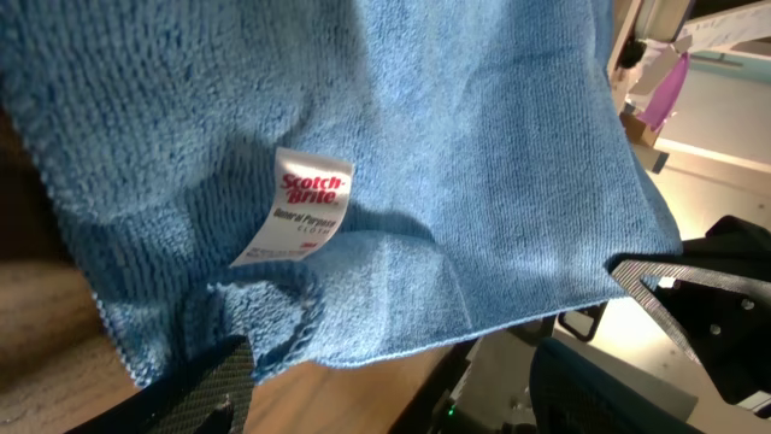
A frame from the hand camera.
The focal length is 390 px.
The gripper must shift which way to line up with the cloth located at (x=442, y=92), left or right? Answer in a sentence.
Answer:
I'm going with right.
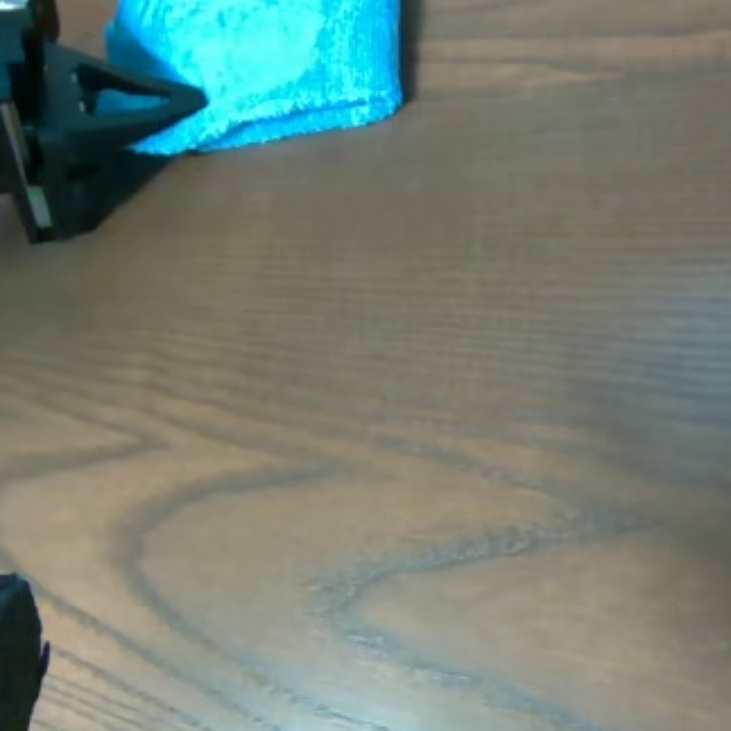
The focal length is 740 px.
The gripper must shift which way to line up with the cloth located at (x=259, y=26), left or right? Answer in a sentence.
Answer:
I'm going with left.
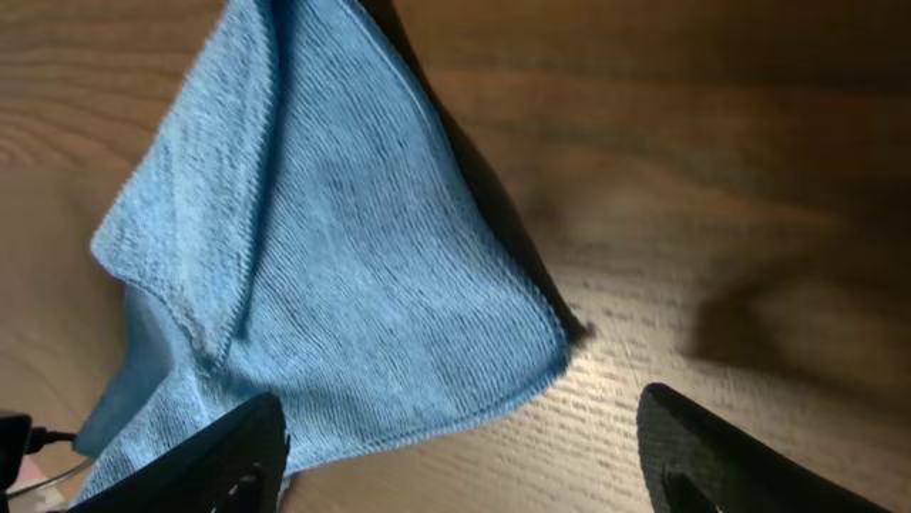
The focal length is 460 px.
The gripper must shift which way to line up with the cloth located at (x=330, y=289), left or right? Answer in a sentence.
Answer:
I'm going with left.
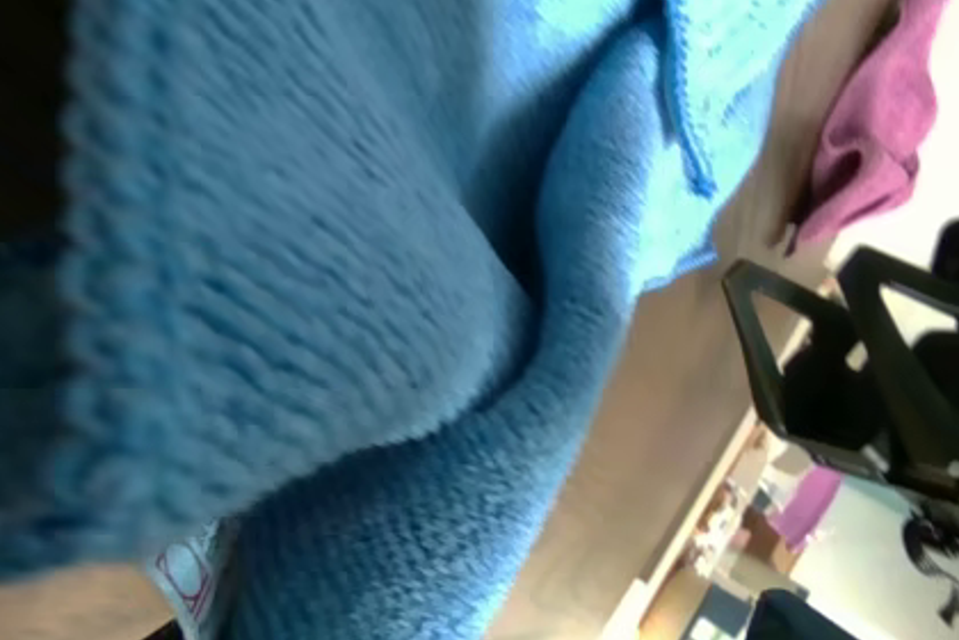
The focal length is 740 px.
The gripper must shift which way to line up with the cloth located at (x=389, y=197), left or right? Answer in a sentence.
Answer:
I'm going with left.
